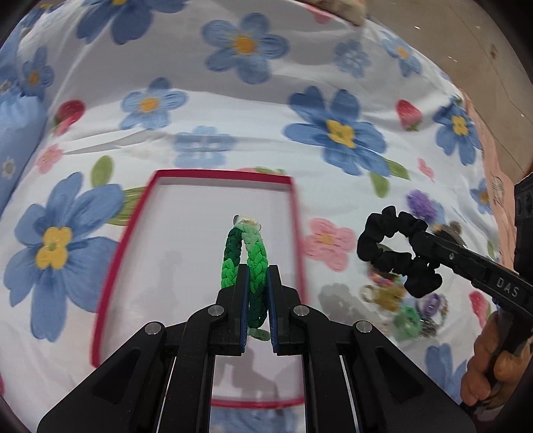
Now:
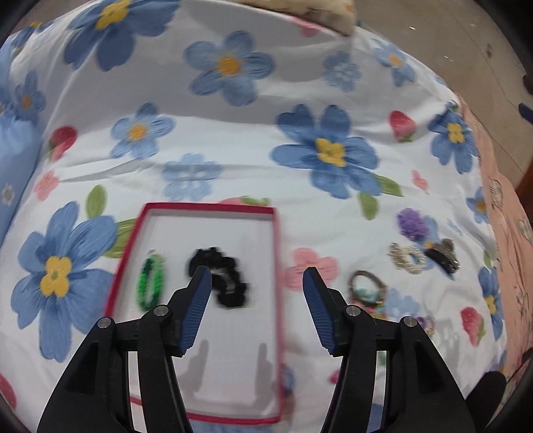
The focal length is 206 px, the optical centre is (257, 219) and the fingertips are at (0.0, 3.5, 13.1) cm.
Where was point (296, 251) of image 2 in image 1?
[313, 221]
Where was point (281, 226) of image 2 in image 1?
[298, 196]
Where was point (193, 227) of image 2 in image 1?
[206, 194]
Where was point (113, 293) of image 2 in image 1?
[116, 261]
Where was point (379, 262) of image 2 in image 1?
[394, 237]
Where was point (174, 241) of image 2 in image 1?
[185, 208]
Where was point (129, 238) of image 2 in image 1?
[136, 206]
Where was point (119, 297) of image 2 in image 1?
[123, 265]
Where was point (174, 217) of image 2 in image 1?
[185, 186]
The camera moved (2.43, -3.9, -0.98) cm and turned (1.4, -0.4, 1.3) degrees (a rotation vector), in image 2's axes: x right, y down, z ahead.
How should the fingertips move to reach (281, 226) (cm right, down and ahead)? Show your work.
Same point in image 1: (298, 196)
Lens distortion: small
Corrected for the turn = (298, 196) rotated by (-1.4, 0.4, -1.3) degrees = (299, 200)
Shift in y = 200 − 226 = -26 px
Pixels from centre = 200 − 219 = -19 px
Depth = (focal length × move down − pixels from centre × move ahead) ÷ shift = (206 × (-3.9) − (-19) × (-0.98)) ÷ (-26) = (-803.4 − 18.62) ÷ (-26) = -822.02 ÷ (-26) = 31.6 cm
Right of the camera = (x − centre x) × depth ÷ focal length = (281 − 257) × 31.6 ÷ 206 = 3.7 cm
Down from the camera = (y − centre y) × depth ÷ focal length = (226 − 219) × 31.6 ÷ 206 = 1.1 cm
Offset = (right, down, depth) − fingertips = (3.7, 1.1, 31.6) − (0.0, 3.5, 13.1) = (3.7, -2.4, 18.5) cm
Between the fingers? no
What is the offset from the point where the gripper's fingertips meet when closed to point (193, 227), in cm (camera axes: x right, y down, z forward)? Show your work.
Same point in image 1: (206, 194)
Lens distortion: small
Corrected for the turn = (206, 194) rotated by (-1.4, 0.4, -1.3) degrees = (207, 200)
Shift in y = 200 − 227 = -27 px
Pixels from centre = 200 − 219 = -19 px
Depth = (focal length × move down − pixels from centre × move ahead) ÷ shift = (206 × (-3.9) − (-19) × (-0.98)) ÷ (-27) = (-803.4 − 18.62) ÷ (-27) = -822.02 ÷ (-27) = 30.4 cm
Right of the camera ≈ -9.7 cm
Down from the camera ≈ 1.2 cm
Offset = (right, down, depth) − fingertips = (-9.7, 1.2, 30.4) − (0.0, 3.5, 13.1) = (-9.7, -2.3, 17.3) cm
Between the fingers? no
